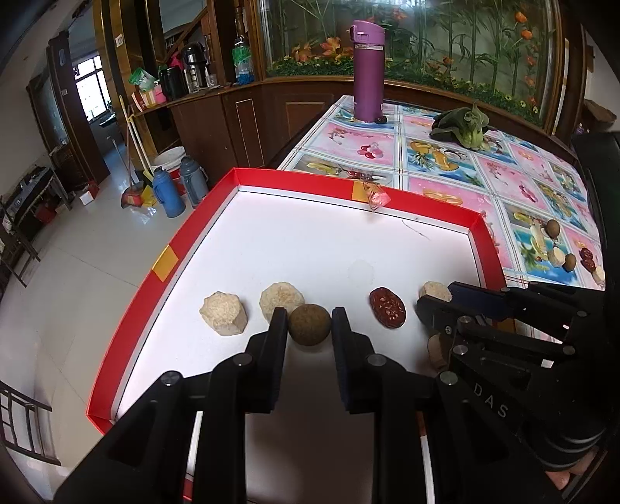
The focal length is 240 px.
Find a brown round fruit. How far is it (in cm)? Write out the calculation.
Location: (310, 330)
Endpoints: (309, 303), (309, 346)
Size in pixels = 346 − 303 = 43 px
True size ≈ 2.3 cm
Distance from the camera = focal length × true size ÷ size in pixels = 240 × 2.3 ÷ 43 = 12.8 cm
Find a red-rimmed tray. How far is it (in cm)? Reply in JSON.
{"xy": [182, 240], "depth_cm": 17.0}
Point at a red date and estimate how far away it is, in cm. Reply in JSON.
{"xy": [388, 312], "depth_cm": 13.7}
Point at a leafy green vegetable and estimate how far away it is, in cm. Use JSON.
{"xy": [465, 128], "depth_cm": 31.1}
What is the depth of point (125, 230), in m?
1.402
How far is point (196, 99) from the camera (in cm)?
102.1
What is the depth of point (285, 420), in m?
0.108
